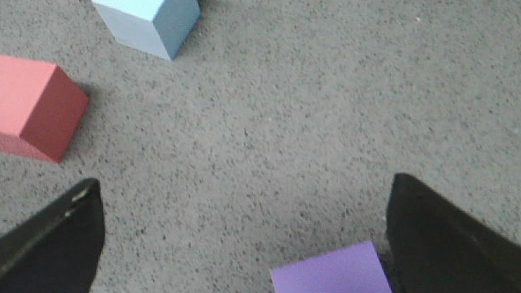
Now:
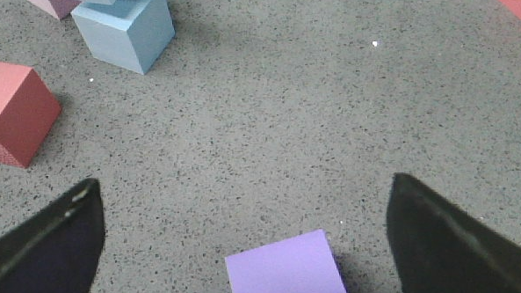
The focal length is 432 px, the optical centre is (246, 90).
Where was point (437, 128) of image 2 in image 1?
[486, 115]
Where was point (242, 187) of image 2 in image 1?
[280, 182]
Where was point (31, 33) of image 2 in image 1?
[50, 17]
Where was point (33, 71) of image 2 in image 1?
[58, 67]
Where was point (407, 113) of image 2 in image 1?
[454, 98]
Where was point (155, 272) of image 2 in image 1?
[196, 270]
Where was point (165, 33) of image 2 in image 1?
[191, 16]
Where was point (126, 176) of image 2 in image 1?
[160, 170]
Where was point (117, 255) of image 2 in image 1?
[156, 253]
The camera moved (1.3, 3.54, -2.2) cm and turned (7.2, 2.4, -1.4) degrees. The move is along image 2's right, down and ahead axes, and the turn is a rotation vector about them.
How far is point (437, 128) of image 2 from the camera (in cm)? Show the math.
Same point in image 1: (486, 115)
Lens distortion: small
With the camera's turn undone = (486, 115) rotated by (-7.2, -2.4, 1.4) degrees = (465, 175)
Shift in y = 175 − 128 = 47 px
Pixels from centre = 175 − 90 = 85 px
Depth = (focal length × move down − pixels from centre × move ahead) ÷ shift = (432 × 3.54 − 85 × (-2.2)) ÷ 47 = (1529.28 − (-187)) ÷ 47 = 1716.28 ÷ 47 = 36.5 cm
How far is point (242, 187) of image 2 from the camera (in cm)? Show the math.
Same point in image 1: (280, 182)
Lens distortion: small
With the camera's turn undone = (280, 182) rotated by (-7.2, -2.4, 1.4) degrees = (260, 241)
Shift in y = 241 − 187 = 54 px
Pixels from centre = 241 − 90 = 151 px
Depth = (focal length × move down − pixels from centre × move ahead) ÷ shift = (432 × 3.54 − 151 × (-2.2)) ÷ 54 = (1529.28 − (-332.2)) ÷ 54 = 1861.48 ÷ 54 = 34.5 cm
